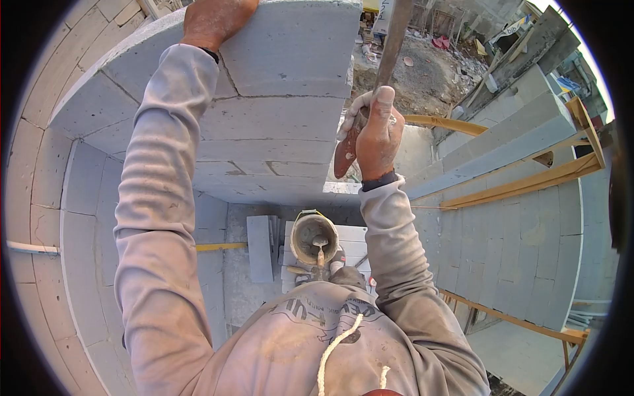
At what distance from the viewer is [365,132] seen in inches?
8.45

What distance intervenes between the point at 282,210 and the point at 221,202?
0.674 m

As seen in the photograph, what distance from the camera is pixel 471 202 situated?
1552 mm

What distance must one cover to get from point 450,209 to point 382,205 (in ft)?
7.085

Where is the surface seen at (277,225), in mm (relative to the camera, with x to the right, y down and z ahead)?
(-398, 230, 2013)

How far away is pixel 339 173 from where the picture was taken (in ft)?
1.091

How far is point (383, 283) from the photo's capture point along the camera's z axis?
29.7 centimetres

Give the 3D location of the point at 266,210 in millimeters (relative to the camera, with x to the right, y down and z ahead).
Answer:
(-525, 88, 2090)

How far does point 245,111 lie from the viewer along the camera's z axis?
391 millimetres

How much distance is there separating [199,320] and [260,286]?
213.4 cm

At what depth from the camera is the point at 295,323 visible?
0.812 feet

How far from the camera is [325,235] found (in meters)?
1.267

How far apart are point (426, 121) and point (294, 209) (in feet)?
5.005

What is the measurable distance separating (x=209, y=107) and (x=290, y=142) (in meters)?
0.261

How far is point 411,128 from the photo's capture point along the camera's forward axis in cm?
237.9

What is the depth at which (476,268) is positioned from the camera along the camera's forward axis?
1.410 m

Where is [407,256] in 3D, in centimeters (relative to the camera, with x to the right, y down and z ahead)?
(13.2, 7.8, 26.7)

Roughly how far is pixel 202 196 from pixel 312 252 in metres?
1.081
